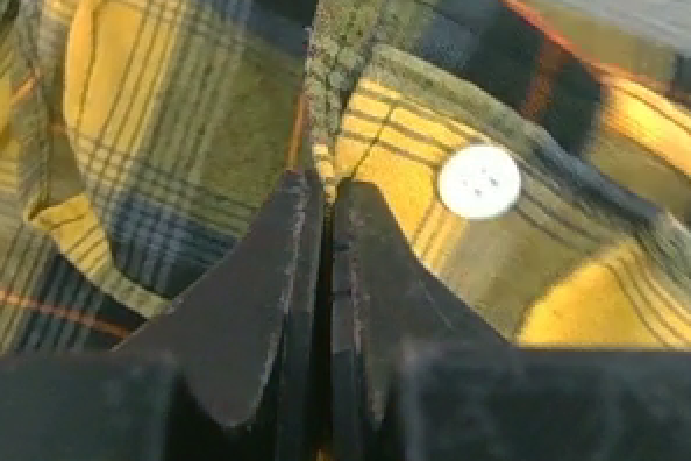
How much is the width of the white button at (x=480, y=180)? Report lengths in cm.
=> 2.0 cm
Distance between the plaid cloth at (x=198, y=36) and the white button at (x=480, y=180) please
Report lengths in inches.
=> 3.0 in
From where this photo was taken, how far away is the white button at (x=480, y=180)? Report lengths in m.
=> 0.241 m
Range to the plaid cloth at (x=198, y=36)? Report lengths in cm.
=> 24.6 cm
